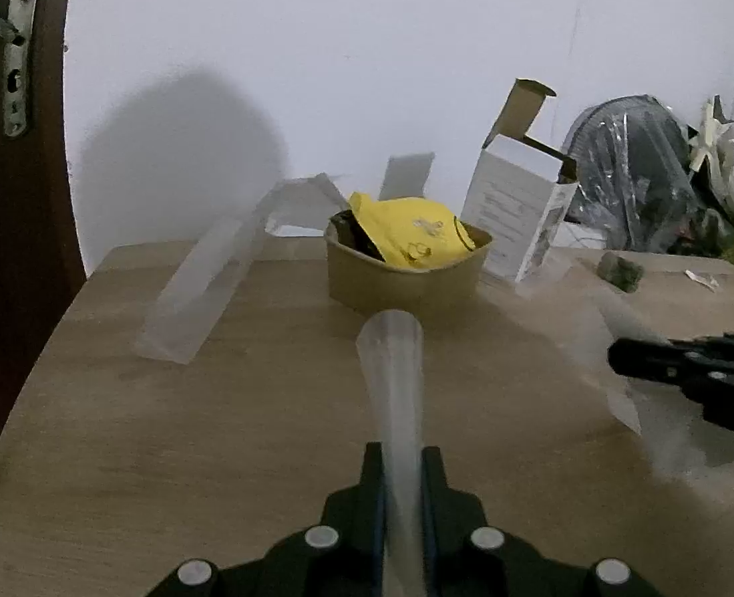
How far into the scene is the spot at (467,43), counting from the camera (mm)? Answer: 588mm
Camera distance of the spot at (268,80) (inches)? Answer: 19.3in
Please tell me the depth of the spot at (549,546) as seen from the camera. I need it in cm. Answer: 17.2cm
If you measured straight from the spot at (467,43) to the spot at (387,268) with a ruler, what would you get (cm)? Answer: 52.1cm
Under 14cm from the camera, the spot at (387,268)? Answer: no
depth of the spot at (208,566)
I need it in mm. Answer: 64mm
